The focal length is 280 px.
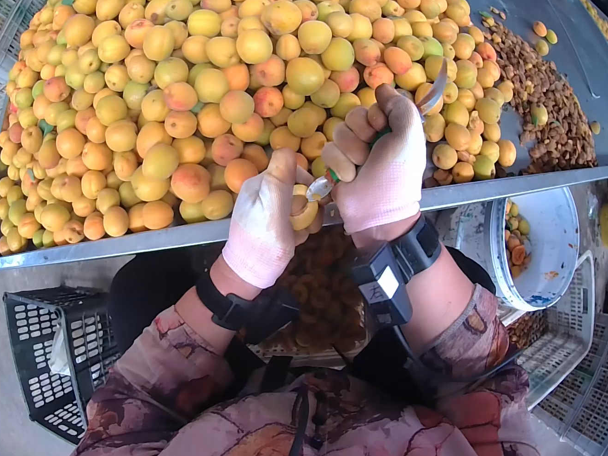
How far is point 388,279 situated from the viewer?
0.194 meters

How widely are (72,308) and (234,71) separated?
67.3 cm

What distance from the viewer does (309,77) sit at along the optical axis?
0.979 feet

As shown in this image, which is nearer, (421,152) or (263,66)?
(421,152)

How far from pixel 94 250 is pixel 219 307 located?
229 mm

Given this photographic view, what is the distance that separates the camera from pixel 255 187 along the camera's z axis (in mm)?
237

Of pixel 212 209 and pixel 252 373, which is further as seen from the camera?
pixel 252 373

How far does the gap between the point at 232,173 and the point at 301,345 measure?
37.6 centimetres

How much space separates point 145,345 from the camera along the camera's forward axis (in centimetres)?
23.5

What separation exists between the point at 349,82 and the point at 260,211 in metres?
0.238

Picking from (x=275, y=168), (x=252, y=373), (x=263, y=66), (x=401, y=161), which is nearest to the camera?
(x=401, y=161)

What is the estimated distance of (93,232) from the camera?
309 millimetres

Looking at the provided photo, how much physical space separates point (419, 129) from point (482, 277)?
9.26 inches

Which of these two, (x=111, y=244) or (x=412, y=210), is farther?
(x=111, y=244)

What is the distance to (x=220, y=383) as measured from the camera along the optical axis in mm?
269

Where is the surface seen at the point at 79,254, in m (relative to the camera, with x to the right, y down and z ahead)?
(-0.319, 0.039, 0.311)

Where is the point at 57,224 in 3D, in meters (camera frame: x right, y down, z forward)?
(-0.358, -0.006, 0.300)

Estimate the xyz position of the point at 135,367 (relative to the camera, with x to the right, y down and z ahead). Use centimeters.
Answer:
(-16.3, 14.3, 22.2)

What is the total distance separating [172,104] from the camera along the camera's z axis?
0.260m

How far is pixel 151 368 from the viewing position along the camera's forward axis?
0.221 meters

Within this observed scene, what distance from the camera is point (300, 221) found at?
251mm

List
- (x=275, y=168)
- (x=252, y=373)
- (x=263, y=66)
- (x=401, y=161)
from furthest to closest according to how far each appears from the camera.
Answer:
(x=252, y=373) > (x=263, y=66) > (x=275, y=168) > (x=401, y=161)

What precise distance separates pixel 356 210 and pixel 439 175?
22.0 cm
